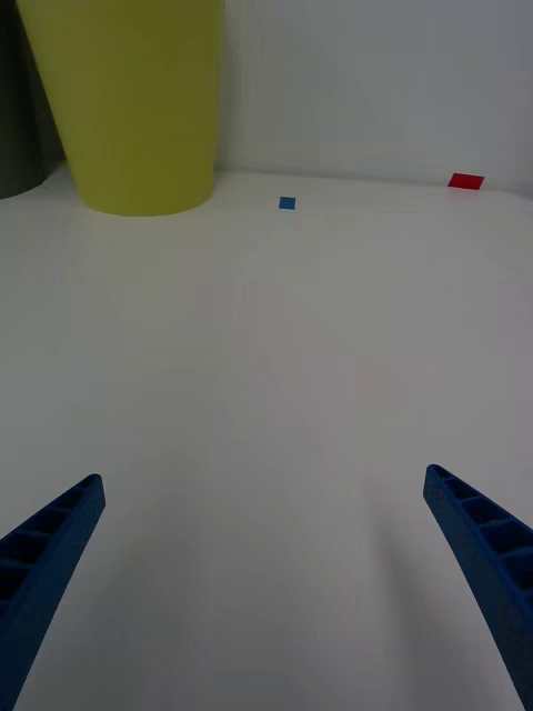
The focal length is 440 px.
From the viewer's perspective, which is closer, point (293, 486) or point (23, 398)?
point (293, 486)

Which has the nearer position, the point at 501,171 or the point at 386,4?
the point at 386,4

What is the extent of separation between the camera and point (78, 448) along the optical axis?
0.765ft

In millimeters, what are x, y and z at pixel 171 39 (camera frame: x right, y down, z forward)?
(-77, -273, 368)

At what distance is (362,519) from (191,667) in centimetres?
9.7

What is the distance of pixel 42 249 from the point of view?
40.2cm

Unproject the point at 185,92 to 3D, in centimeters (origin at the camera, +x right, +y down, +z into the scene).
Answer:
(-7.1, -25.0, 40.6)

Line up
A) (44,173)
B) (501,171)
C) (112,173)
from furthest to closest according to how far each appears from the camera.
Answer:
(501,171), (44,173), (112,173)

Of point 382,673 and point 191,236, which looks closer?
point 382,673

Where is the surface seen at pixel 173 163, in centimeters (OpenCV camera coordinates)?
(-9.0, -20.0, 44.6)

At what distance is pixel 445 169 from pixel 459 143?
3.4 cm

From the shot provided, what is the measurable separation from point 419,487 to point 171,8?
407 millimetres

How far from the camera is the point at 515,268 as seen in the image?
42.8 cm

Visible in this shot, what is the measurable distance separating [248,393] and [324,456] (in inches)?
2.48

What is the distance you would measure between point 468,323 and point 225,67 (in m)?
0.420

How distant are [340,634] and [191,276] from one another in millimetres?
291

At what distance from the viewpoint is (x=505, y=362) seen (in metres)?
0.311

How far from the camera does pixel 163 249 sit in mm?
416

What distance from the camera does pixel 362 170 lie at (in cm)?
60.1

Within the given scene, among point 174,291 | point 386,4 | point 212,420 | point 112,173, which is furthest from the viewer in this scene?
point 386,4

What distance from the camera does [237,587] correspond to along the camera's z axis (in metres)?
0.183

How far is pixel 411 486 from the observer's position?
0.227 metres

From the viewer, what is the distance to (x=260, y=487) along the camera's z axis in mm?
222
